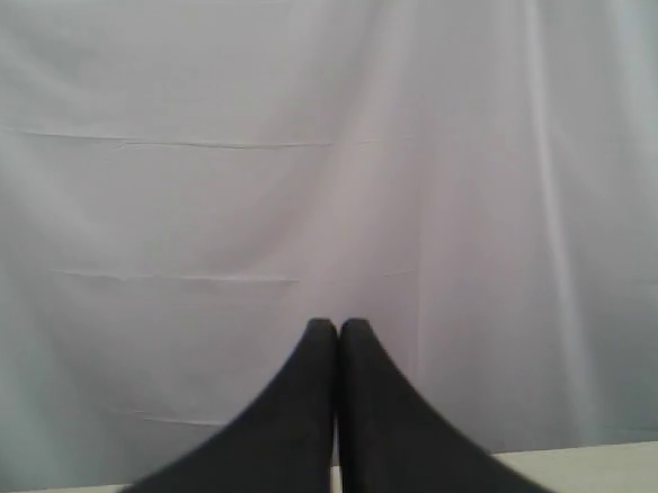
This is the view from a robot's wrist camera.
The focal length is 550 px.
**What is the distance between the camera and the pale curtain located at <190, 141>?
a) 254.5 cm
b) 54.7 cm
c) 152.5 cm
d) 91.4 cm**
d

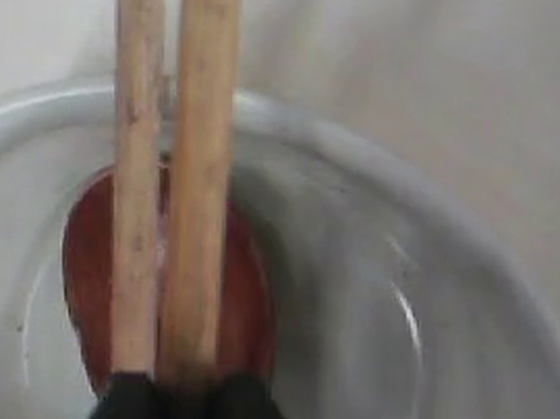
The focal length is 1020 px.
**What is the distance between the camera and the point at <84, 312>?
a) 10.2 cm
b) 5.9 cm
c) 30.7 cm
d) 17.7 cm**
d

